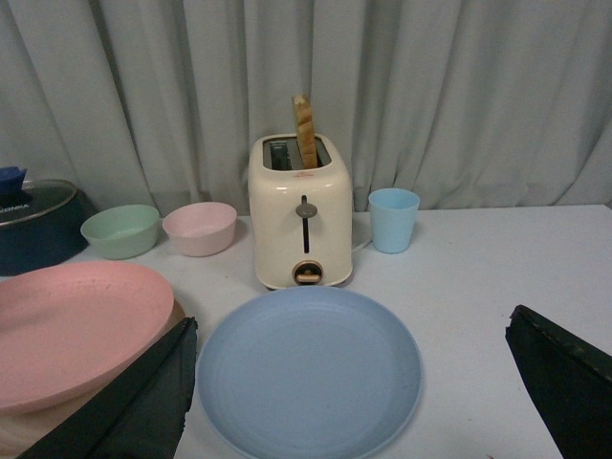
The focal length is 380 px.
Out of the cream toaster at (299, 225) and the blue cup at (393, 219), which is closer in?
The cream toaster is closest.
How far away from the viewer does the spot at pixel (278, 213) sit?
The depth is 44.7 centimeters.
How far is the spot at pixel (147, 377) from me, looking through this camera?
Roughly 7.6 centimeters.
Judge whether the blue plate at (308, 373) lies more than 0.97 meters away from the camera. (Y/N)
N
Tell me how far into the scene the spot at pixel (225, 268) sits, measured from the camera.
Roughly 57.6 centimeters from the viewpoint.
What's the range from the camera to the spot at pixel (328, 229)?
Approximately 46.5 centimeters.
